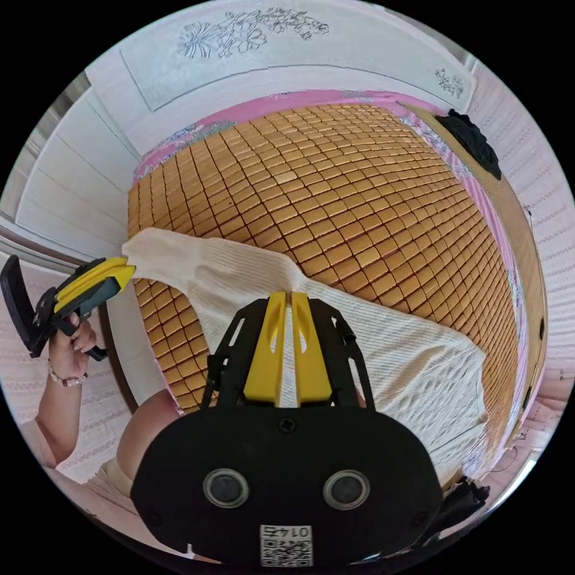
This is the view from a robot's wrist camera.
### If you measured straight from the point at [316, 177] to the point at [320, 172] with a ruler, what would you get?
1.9 cm.

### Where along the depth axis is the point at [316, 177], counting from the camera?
27.9 cm.

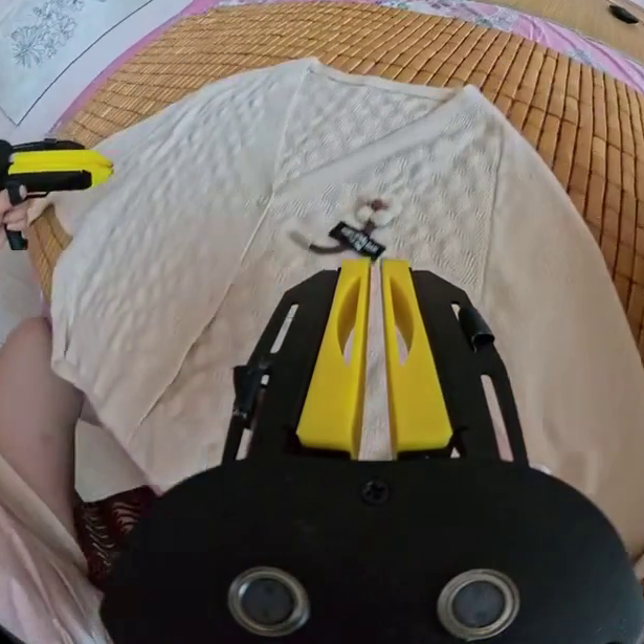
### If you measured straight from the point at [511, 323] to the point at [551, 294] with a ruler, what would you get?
5.3 cm.

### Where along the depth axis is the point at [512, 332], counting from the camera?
22.4 cm.

